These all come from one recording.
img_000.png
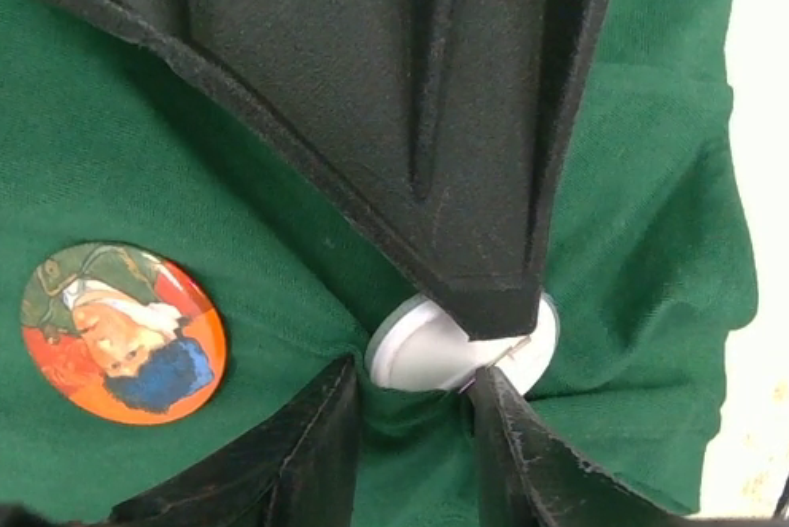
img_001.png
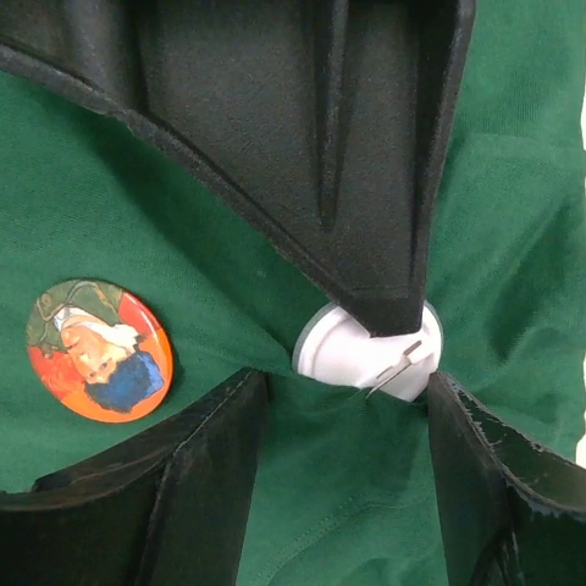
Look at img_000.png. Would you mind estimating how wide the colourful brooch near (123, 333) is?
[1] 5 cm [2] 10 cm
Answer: [1] 5 cm
